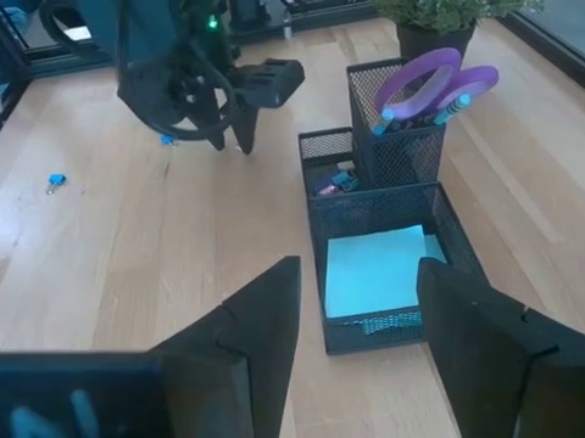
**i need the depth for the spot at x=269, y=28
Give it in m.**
0.606 m.

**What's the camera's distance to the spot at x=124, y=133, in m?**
Depth: 0.497 m.

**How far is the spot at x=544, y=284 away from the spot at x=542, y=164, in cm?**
About 13.7 cm, straight-line.

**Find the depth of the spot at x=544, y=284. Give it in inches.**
Depth: 10.8 in.

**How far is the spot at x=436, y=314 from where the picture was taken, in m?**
Somewhere near 0.091 m.

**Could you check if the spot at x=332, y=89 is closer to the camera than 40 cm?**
no

